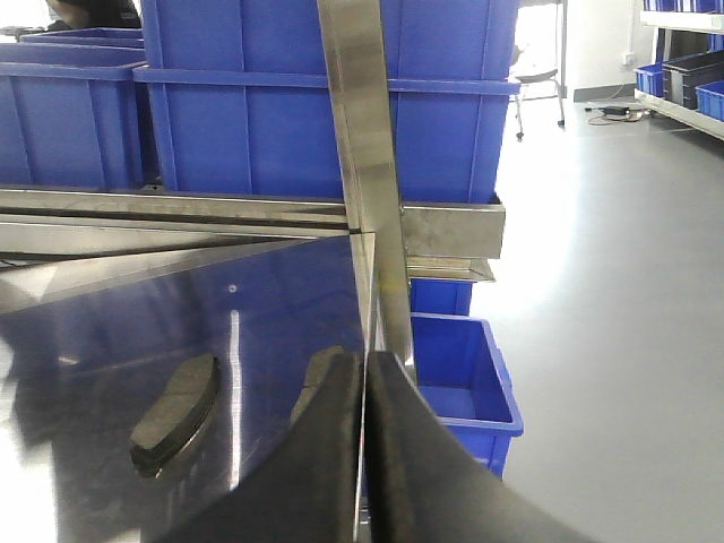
Query: Now determine: point (592,316) or point (446,320), which is farther from the camera?
A: point (592,316)
B: point (446,320)
Result: A
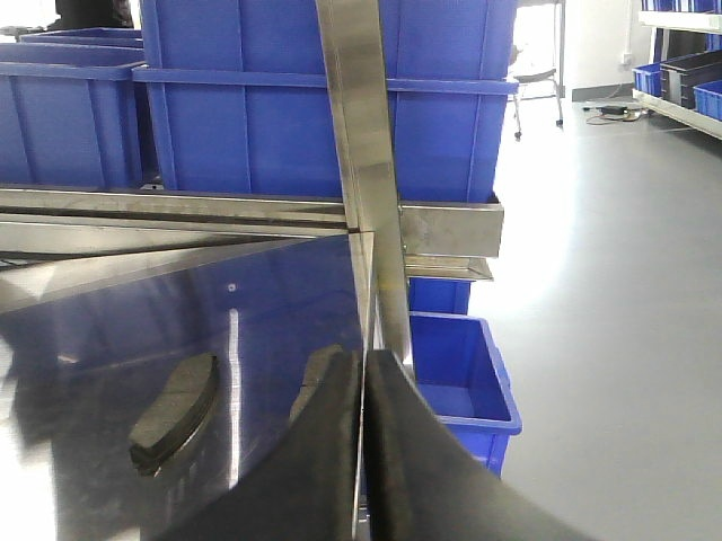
Query: Now determine: point (355,107) or point (644,521), which is farther from the camera?
A: point (355,107)
B: point (644,521)
Result: B
